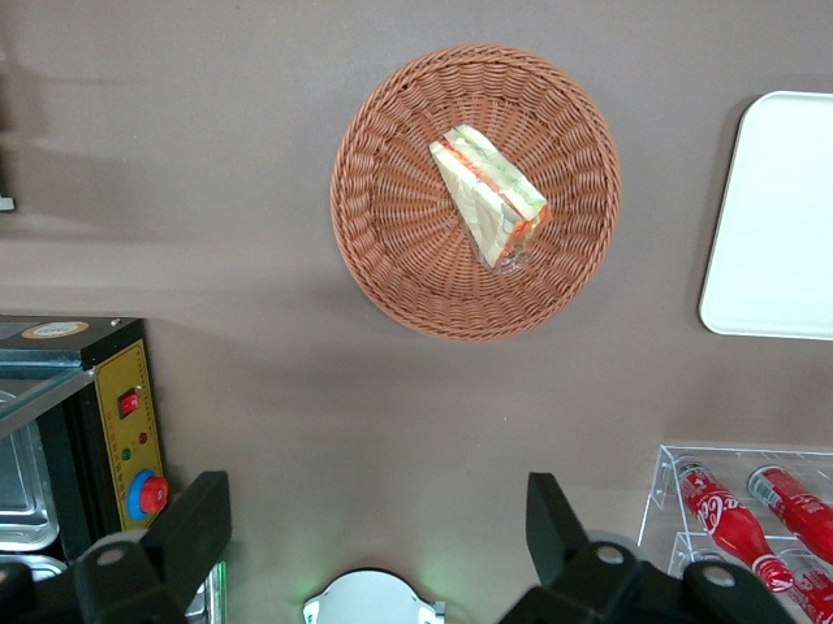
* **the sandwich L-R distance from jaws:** 7.5 centimeters to the right
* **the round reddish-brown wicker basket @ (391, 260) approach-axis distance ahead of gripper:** 41.8 centimeters
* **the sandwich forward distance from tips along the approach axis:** 31.1 centimeters
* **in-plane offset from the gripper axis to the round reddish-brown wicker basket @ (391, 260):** 1.8 centimeters to the left, then 4.9 centimeters up
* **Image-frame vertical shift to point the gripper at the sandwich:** Up
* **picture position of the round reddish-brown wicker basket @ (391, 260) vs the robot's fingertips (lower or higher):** Higher
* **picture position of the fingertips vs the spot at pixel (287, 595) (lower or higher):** Higher
